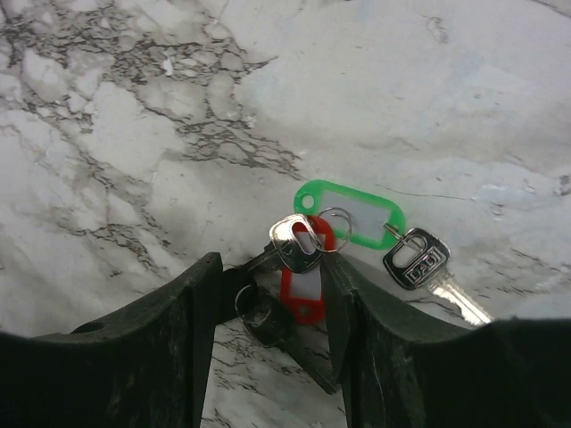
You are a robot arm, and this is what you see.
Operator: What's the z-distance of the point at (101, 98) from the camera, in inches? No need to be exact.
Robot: The camera is 7in from the point at (101, 98).
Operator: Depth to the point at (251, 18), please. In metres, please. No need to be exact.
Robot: About 0.17m from the camera.
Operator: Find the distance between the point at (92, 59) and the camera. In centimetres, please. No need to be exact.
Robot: Around 19cm.
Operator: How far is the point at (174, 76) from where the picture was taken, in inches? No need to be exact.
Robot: About 7in.
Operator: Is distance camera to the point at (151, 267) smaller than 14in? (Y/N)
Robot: Y.
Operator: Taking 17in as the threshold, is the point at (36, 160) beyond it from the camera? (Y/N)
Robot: N.
